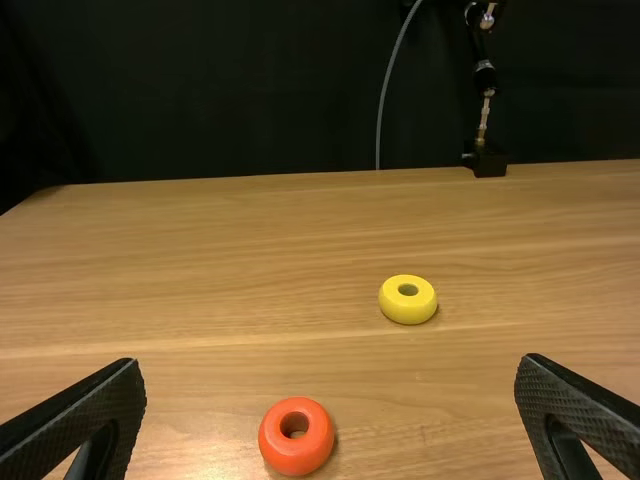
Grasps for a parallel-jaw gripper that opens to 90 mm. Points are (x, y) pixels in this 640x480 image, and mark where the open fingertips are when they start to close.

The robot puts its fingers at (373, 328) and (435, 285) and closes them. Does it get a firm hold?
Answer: Yes

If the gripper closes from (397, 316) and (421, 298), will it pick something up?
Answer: No

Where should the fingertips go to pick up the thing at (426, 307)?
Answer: [[366, 300], [449, 311]]

